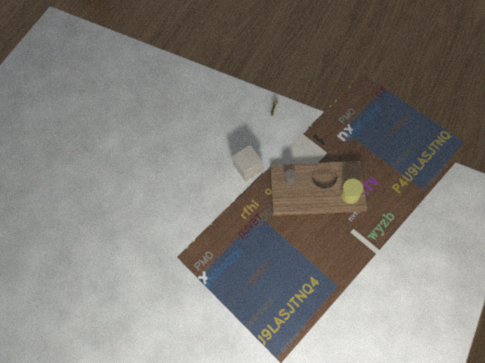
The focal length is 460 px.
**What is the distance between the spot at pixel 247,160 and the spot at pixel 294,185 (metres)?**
0.096 meters

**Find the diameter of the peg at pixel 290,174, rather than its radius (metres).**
0.018 meters

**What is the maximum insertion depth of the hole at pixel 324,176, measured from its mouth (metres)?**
0.012 meters

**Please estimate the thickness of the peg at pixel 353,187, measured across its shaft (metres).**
0.033 meters

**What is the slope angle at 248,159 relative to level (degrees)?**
0 degrees

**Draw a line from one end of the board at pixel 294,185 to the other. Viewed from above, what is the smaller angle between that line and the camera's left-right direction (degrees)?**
1 degree

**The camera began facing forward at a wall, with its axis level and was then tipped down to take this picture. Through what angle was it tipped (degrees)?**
67 degrees

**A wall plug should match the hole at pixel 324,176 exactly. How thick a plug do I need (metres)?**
0.046 meters

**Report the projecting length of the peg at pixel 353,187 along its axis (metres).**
0.035 meters

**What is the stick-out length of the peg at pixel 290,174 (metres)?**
0.029 meters

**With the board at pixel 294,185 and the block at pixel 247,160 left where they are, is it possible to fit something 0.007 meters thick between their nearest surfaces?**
Yes

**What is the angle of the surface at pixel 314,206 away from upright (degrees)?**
88 degrees

